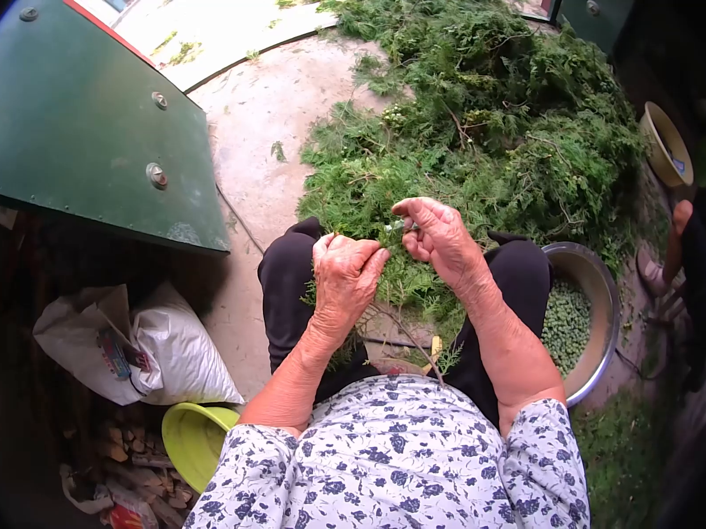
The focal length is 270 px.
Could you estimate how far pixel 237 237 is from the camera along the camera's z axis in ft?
2.967

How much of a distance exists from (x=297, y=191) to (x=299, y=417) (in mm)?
754

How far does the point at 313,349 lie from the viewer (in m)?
0.294

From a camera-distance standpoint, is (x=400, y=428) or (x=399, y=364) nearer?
(x=400, y=428)

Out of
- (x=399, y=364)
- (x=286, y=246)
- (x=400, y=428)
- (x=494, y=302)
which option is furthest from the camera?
(x=399, y=364)

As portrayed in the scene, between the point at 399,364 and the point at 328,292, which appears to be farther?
the point at 399,364

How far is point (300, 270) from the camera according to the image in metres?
0.368

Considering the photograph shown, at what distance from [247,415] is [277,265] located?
212 mm

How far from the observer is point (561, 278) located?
0.636m

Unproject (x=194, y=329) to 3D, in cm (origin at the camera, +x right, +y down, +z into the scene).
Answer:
(-51.9, 21.8, 76.6)

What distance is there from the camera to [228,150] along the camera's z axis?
970 millimetres

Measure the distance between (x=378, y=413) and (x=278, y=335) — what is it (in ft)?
0.592

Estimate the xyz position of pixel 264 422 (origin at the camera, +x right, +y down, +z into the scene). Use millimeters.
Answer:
(-105, 194, 278)

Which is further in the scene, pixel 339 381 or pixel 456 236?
pixel 339 381

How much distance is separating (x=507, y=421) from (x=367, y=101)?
1010 mm

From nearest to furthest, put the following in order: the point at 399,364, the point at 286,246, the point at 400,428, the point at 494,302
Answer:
the point at 400,428 → the point at 494,302 → the point at 286,246 → the point at 399,364

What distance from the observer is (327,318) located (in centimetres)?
29.1

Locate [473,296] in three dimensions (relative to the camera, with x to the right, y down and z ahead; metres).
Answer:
(0.141, 0.037, 0.293)

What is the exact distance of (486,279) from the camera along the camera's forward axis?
0.281 metres

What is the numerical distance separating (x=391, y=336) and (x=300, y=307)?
1.560ft

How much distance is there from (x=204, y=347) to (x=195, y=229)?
15.34 inches

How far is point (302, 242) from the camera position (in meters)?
0.386

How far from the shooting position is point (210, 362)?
0.774 meters
